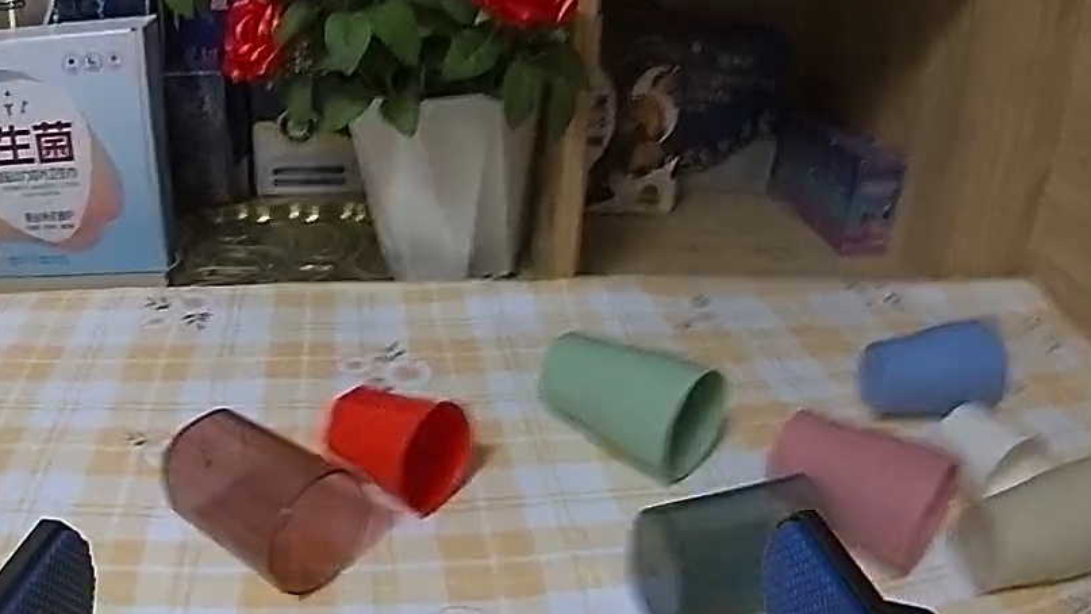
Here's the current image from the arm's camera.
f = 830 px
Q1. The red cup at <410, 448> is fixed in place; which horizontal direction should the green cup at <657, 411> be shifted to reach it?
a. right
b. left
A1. b

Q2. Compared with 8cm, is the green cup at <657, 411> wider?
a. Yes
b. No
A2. b

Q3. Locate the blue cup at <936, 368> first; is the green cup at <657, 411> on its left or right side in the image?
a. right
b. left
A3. b

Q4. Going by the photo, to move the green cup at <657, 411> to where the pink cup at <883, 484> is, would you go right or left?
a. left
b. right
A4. b

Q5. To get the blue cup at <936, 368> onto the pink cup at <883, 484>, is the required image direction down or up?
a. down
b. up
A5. a

